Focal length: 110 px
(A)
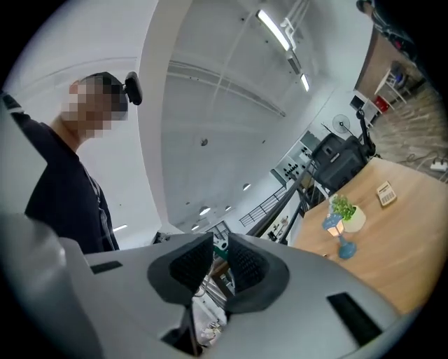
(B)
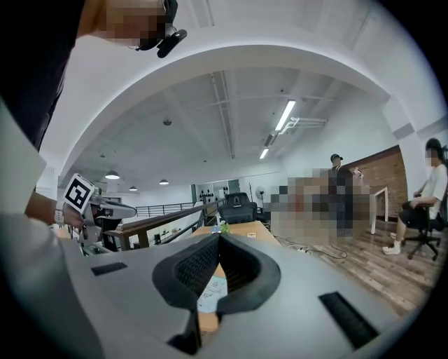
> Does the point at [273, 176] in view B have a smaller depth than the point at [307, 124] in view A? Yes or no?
No.
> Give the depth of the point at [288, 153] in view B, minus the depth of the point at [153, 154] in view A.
3.54m.
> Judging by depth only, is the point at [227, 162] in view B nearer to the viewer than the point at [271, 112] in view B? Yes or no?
No.
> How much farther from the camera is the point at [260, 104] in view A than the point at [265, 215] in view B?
0.42m.
